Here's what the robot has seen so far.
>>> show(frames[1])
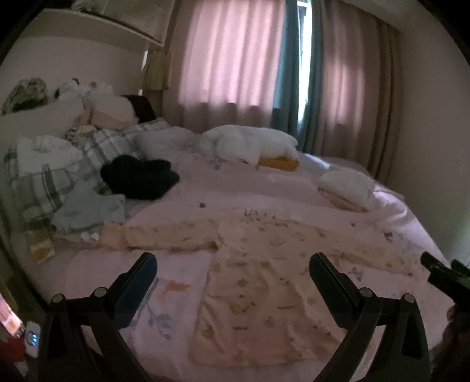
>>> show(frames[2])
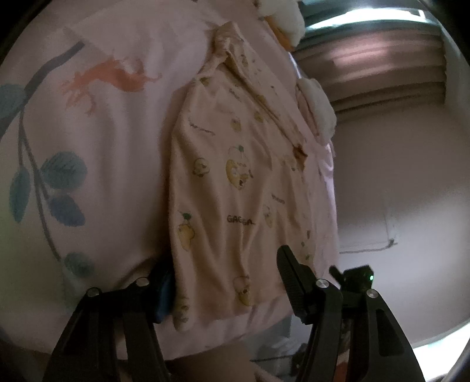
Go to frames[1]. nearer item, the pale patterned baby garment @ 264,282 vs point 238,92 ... The pale patterned baby garment @ 264,282.
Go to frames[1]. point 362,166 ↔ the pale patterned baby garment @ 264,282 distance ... 59.2 inches.
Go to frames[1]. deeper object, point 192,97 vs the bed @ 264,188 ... Point 192,97.
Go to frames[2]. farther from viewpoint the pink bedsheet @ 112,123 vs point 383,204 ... Point 383,204.
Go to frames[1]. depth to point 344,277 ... 2.8 inches.
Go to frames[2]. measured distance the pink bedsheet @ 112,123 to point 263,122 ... 8.5 inches.
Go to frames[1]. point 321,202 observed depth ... 26.0 inches.
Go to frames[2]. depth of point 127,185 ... 3.2 inches.
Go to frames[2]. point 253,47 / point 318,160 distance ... 20.7 inches.
